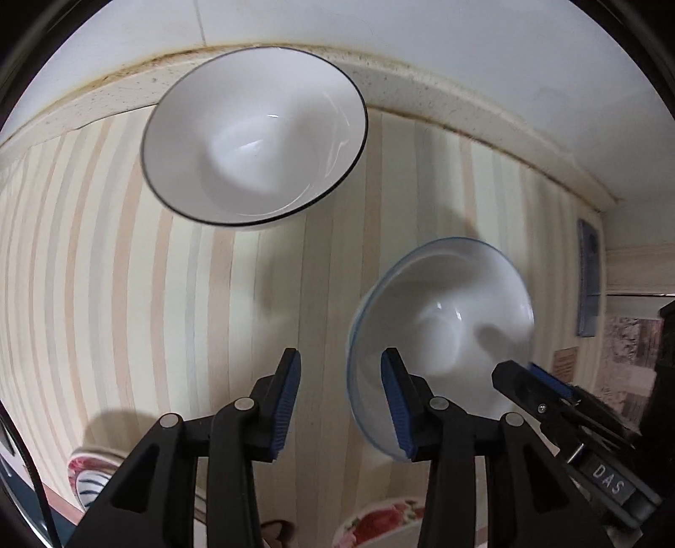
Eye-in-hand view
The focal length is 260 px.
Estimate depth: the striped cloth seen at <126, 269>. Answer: Approximately 13.5cm.
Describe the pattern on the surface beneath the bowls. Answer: Pale stripes in cream, pinkish beige and grey
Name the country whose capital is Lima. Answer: Peru
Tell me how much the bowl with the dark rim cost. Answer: I can't tell its price from the photo.
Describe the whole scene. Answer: Two empty white bowls sit on a patterned surface, seen through a wide-angle lens. Black gripper fingers reach in from below, and parts of some floral-decorated dishes show along the bottom edge. A pale wall rises behind the surface.
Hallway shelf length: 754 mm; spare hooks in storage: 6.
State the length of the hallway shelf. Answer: 754 mm
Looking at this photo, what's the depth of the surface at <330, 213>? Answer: Approximately 16.6cm.
